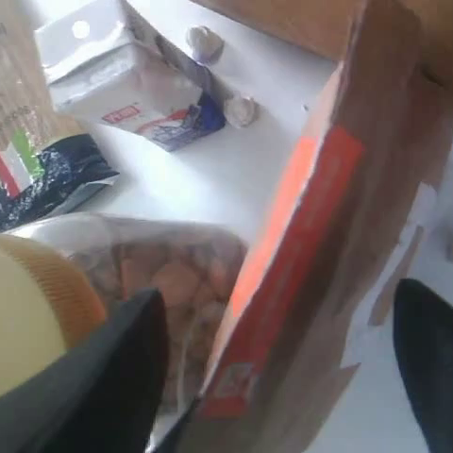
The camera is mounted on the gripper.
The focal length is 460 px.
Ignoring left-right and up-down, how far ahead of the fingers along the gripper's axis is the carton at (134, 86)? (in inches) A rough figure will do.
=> 4 inches
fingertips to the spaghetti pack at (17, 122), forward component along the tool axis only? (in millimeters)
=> 197 millimeters
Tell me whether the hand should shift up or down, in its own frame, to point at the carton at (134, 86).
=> Up
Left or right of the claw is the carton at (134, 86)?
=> Left
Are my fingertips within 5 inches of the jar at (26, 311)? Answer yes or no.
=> Yes
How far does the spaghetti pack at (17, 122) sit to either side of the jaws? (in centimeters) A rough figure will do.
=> 16 centimeters left
